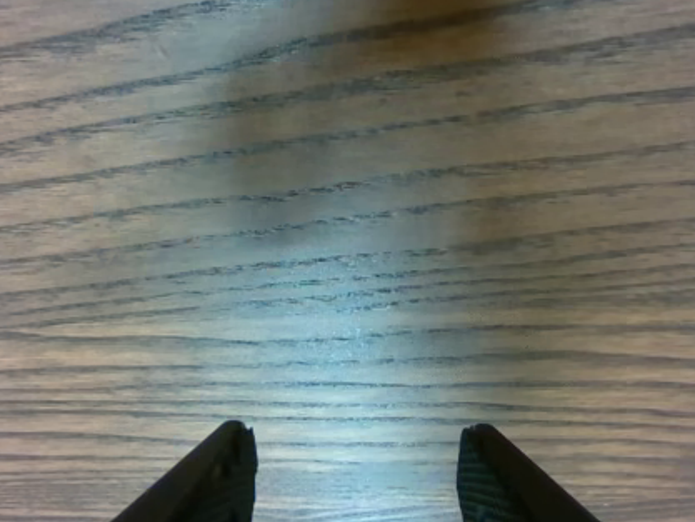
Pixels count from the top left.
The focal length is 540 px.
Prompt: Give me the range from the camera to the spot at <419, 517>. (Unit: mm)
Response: Around 162 mm

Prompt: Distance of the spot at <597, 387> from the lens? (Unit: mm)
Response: Around 132 mm

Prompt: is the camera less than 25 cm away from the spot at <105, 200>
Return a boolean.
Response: True

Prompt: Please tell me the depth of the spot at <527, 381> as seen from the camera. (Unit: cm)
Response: Around 13.2 cm

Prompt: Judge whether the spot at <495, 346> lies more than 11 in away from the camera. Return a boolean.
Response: False

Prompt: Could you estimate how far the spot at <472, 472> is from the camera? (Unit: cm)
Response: Around 8.8 cm

